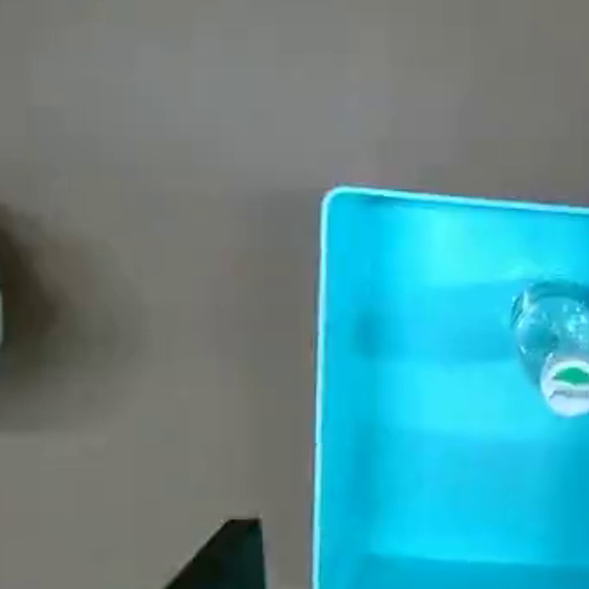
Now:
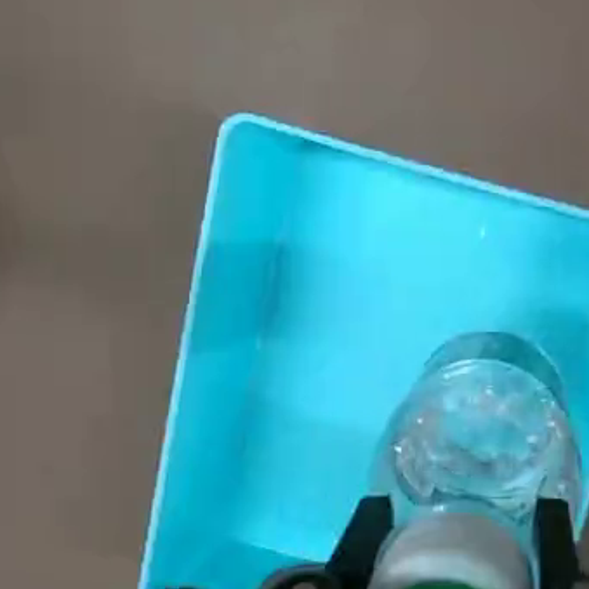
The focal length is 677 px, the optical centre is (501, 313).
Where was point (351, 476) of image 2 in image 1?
[468, 475]
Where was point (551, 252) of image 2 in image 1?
out of view
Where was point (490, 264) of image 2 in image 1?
[557, 271]
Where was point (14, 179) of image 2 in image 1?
[141, 274]
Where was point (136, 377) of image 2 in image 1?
[268, 424]
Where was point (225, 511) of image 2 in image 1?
[362, 527]
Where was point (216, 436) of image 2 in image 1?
[348, 462]
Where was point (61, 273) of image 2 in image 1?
[192, 346]
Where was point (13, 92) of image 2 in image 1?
[130, 201]
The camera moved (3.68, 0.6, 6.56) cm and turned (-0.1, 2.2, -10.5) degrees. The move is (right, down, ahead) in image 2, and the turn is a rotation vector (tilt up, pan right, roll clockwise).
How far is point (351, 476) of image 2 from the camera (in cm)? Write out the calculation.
Same point in image 1: (468, 475)
Lens distortion: small
Without the rotation = (468, 475) rotated by (0.1, -2.2, 10.5) degrees = (413, 463)
Shift in x = 413 - 351 = 62 px
Pixels from centre = 413 - 501 = -88 px
Depth = (focal length × move right - pixels from centre × move ahead) / shift = (677 × 3.68 - (-88) × 6.56) / 62 = (2491.36 - (-577.28)) / 62 = 3068.64 / 62 = 49.5 cm
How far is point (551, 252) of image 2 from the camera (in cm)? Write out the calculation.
Same point in image 1: out of view, so can't triangulate
Depth by eye ≈ 46.2 cm
